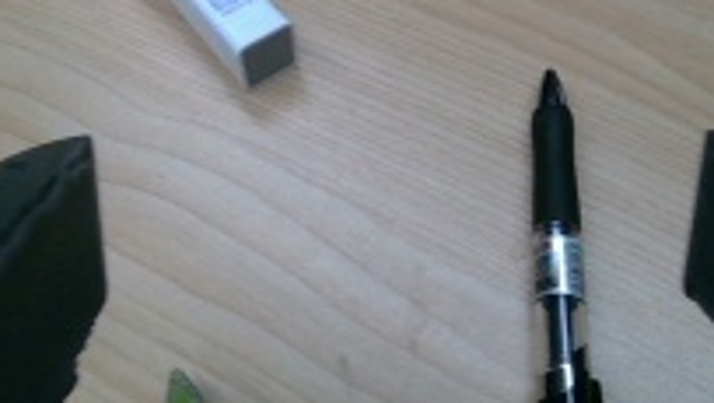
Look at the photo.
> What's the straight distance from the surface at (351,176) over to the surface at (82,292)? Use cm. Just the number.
12.9
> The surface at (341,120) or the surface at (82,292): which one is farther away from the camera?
surface at (341,120)
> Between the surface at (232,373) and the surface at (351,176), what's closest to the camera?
surface at (232,373)
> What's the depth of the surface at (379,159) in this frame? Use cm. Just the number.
21.5
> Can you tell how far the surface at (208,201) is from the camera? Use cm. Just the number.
20.9
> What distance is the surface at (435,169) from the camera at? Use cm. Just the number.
21.2
